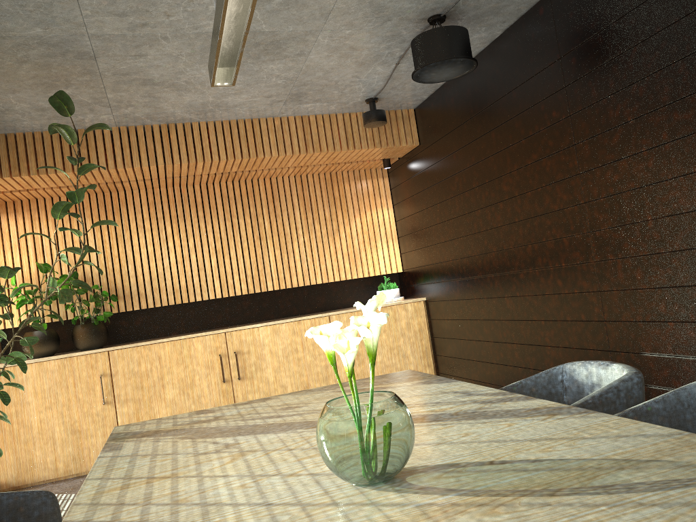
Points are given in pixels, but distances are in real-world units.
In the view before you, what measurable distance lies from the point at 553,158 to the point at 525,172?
41cm

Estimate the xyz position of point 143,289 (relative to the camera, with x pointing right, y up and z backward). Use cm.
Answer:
(-243, -33, -715)

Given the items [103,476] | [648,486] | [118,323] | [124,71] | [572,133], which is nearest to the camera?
[648,486]

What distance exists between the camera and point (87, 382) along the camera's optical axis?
634cm

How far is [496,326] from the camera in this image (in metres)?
5.91

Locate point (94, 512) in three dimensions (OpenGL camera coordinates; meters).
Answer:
(-0.79, -0.78, -1.88)

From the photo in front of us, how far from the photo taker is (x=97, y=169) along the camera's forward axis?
606cm

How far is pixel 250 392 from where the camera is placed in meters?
6.80

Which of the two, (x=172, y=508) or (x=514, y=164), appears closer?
(x=172, y=508)

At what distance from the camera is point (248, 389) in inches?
267

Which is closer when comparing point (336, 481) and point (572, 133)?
point (336, 481)

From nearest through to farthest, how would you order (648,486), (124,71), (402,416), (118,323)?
(648,486), (402,416), (124,71), (118,323)

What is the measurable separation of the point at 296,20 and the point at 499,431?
3395 millimetres

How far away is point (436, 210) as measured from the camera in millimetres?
6876

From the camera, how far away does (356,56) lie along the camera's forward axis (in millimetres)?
5226

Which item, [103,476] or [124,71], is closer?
[103,476]

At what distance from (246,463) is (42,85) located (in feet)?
13.2

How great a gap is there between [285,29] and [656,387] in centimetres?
364

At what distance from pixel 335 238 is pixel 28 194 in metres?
3.60

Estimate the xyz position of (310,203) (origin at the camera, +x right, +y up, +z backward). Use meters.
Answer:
(-0.49, 0.74, -7.81)

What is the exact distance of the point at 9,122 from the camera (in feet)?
18.3

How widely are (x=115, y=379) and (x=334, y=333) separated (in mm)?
5337

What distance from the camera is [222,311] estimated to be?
7.58 metres
